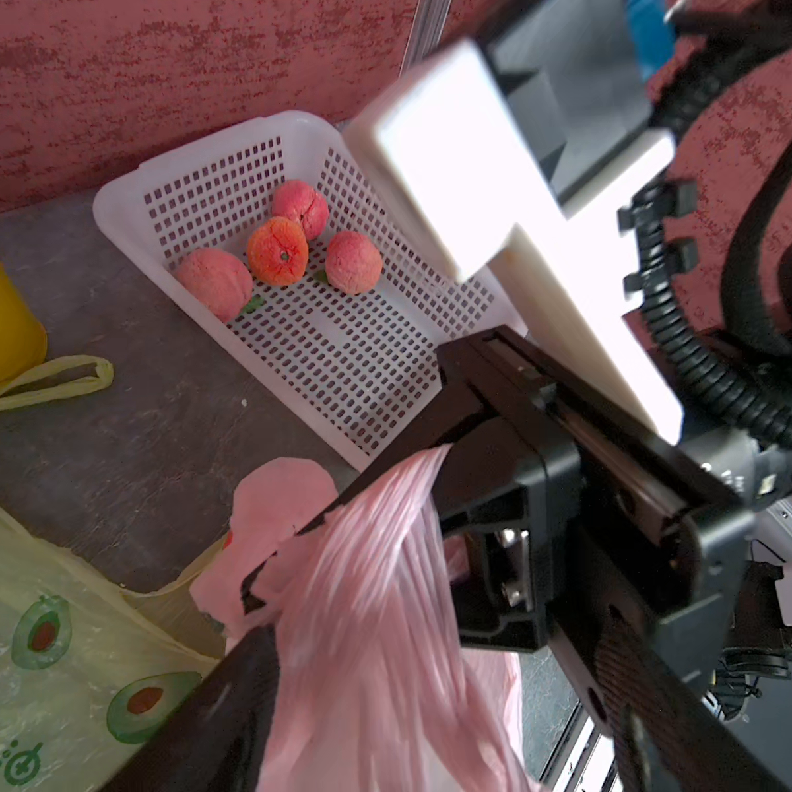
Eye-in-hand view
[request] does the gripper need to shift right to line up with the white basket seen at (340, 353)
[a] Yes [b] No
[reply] b
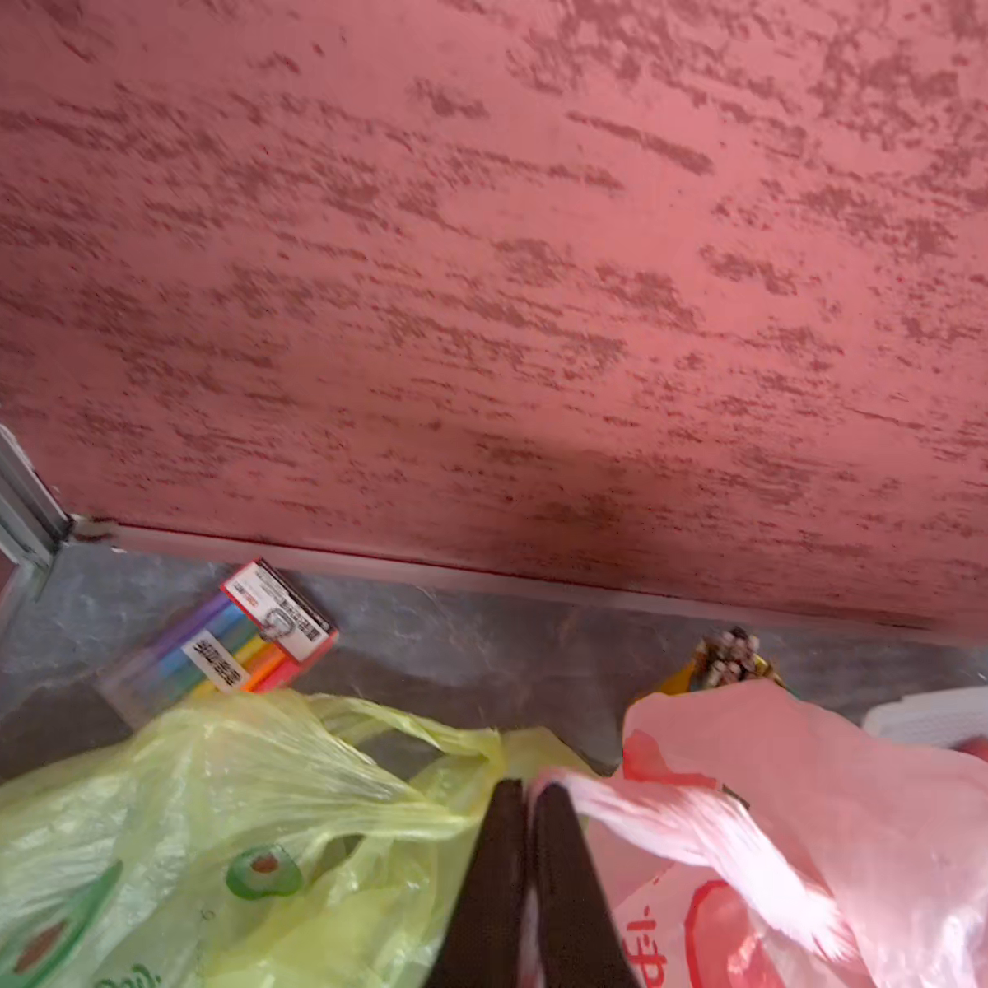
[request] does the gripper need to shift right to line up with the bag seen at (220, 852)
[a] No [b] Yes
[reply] a
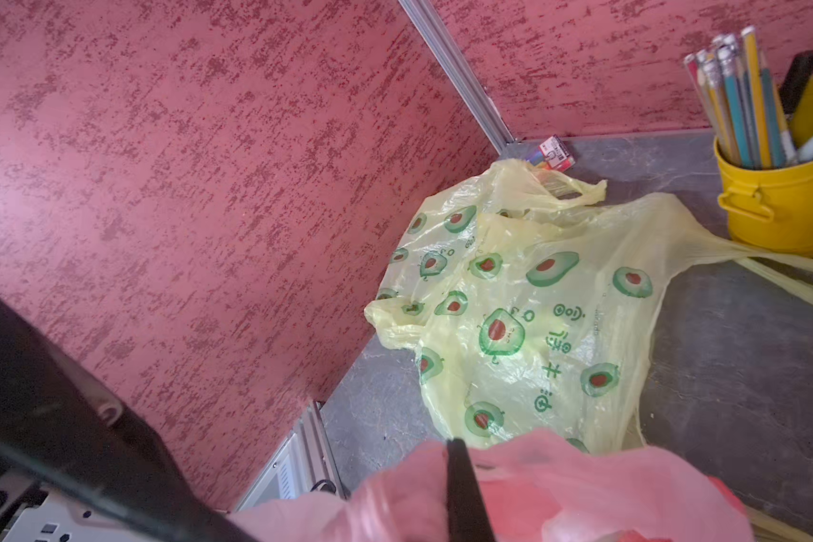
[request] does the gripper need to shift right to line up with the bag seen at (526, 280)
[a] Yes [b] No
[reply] a
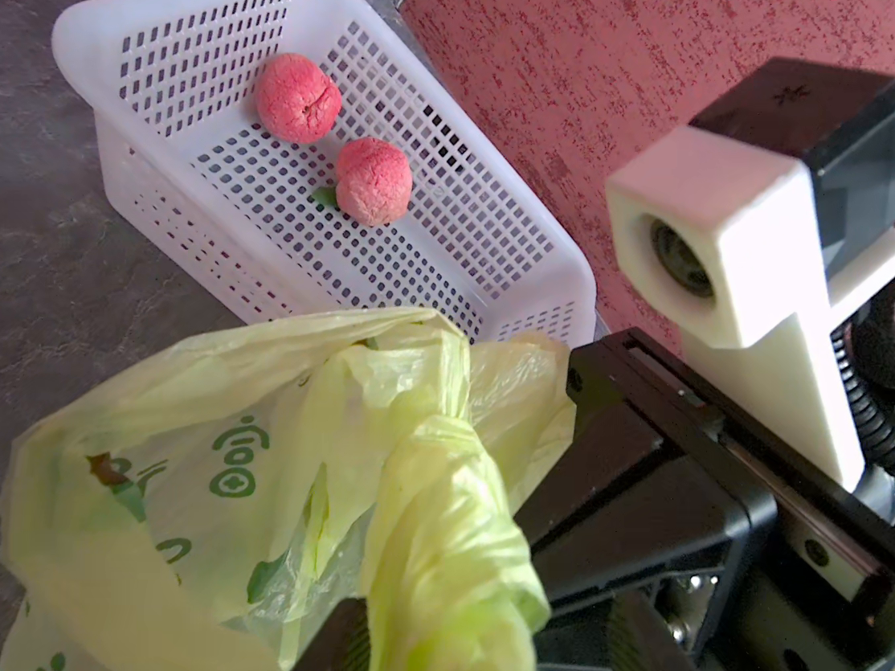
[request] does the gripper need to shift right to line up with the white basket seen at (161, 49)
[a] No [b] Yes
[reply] a
